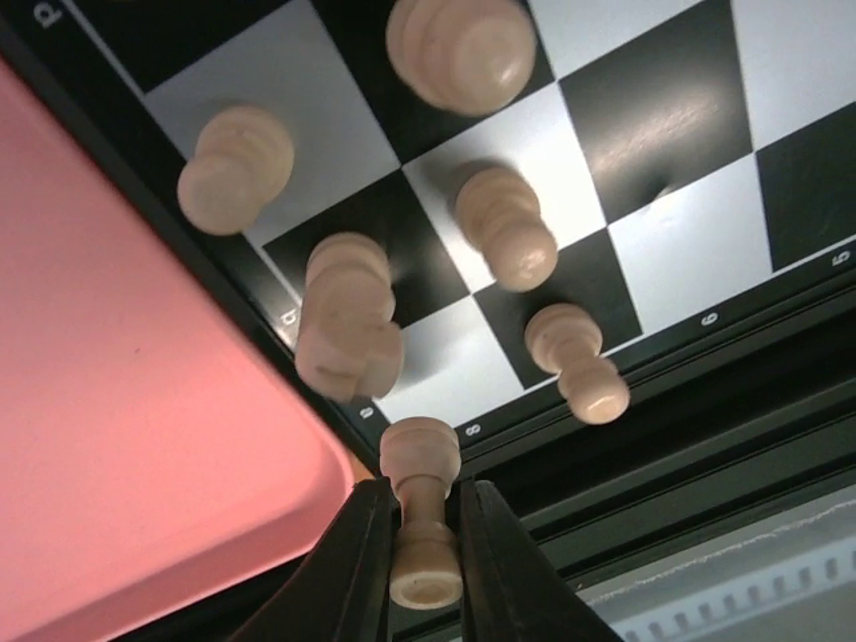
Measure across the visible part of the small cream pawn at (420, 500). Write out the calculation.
Actual span: about 3.5 cm
Edges: (420, 417), (422, 609)
Apparent span = sqrt((422 - 420)^2 + (609 - 417)^2) = 192 px
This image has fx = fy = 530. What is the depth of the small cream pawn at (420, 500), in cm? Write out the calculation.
Distance = focal length * actual span / apparent span = 530 * 3.5 / 192 = 9.7 cm
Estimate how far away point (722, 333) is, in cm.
12.8
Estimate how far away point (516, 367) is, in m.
0.126
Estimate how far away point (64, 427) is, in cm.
13.6
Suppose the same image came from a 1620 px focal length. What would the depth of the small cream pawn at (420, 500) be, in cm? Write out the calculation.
Distance = focal length * actual span / apparent span = 1620 * 3.5 / 192 = 29.5 cm
